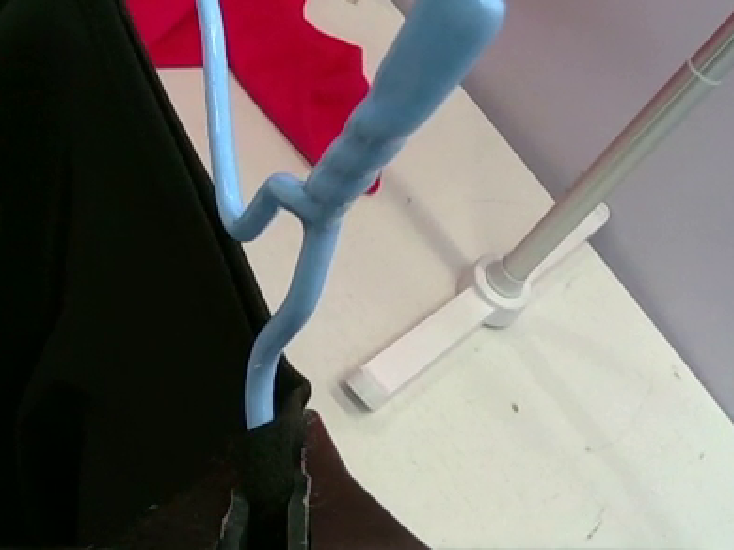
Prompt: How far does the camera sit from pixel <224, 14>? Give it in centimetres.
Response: Close to 66.5 cm.

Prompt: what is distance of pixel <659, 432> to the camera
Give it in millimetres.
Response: It's roughly 660 mm from the lens.

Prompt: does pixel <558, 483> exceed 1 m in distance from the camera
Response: no

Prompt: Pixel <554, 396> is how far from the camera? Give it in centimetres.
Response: 62.7 cm, roughly.

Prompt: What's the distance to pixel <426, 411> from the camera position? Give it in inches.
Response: It's roughly 22.0 in from the lens.

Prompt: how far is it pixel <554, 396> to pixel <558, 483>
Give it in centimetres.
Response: About 7.8 cm apart.

